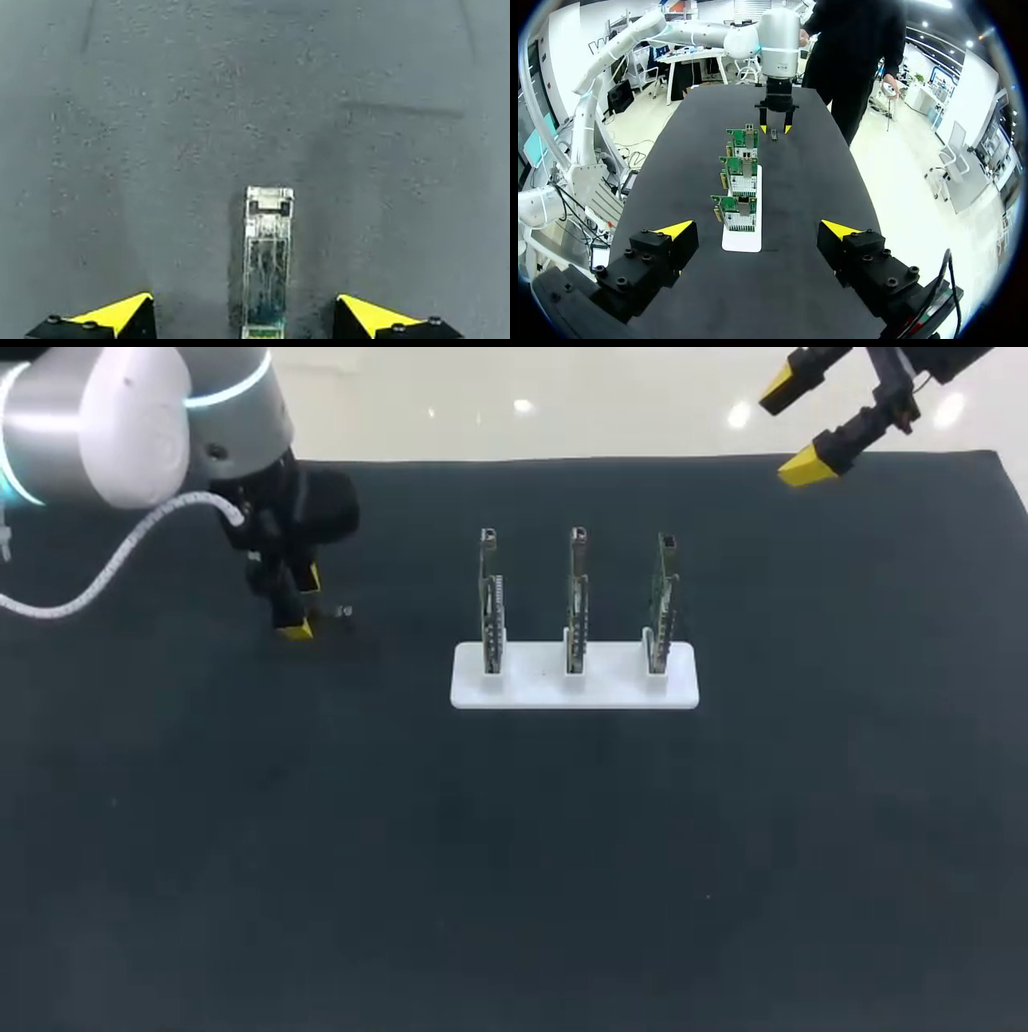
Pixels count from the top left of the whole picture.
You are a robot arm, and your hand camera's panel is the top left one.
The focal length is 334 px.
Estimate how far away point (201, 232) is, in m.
0.108
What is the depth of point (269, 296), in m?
0.105
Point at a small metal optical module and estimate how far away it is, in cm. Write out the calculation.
Position in the image: (266, 273)
Endpoints: (243, 270), (287, 272)
Size in pixels = √((287 − 243)² + (272 − 270)²) = 44 px
True size ≈ 1.4 cm
Distance = focal length × true size / size in pixels = 334 × 1.4 / 44 = 10.6 cm
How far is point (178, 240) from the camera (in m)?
0.108
